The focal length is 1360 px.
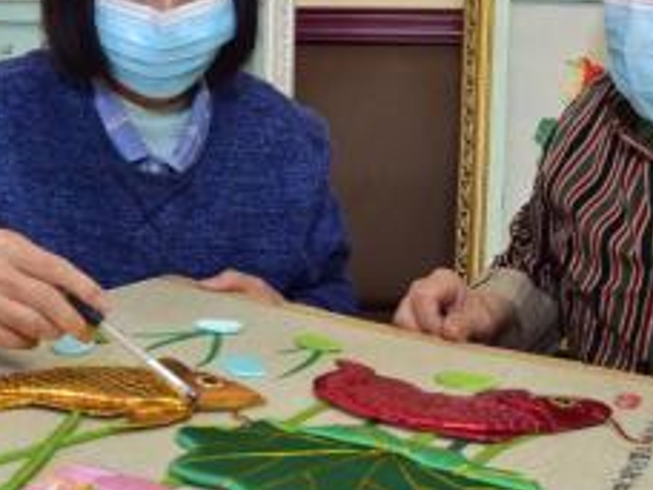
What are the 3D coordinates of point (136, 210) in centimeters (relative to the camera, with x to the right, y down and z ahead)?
(-19, -3, 137)

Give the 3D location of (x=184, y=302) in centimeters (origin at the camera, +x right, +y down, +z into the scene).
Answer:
(-12, 5, 116)

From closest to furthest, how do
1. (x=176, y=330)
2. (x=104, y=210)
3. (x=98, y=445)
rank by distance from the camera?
(x=98, y=445) < (x=176, y=330) < (x=104, y=210)

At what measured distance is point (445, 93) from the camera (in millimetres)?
2075

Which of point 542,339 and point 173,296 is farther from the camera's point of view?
point 542,339

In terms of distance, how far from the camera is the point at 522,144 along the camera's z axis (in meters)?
1.99

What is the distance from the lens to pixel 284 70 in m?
1.86

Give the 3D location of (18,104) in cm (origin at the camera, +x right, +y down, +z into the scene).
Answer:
(-31, -14, 135)

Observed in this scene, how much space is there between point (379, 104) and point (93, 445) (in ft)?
4.25

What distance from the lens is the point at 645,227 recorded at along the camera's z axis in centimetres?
125

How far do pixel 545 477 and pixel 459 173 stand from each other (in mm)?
1212

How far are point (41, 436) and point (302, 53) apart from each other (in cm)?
128

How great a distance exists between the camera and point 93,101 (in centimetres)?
138

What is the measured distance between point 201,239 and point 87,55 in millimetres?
218

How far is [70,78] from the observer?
1.37m

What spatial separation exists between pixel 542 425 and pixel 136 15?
1.94 ft

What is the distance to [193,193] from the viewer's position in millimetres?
1394

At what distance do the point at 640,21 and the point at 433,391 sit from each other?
400 millimetres

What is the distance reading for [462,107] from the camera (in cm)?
200

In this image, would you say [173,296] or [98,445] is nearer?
[98,445]

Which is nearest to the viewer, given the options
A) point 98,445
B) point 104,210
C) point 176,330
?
point 98,445

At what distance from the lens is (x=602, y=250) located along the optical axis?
1308 millimetres
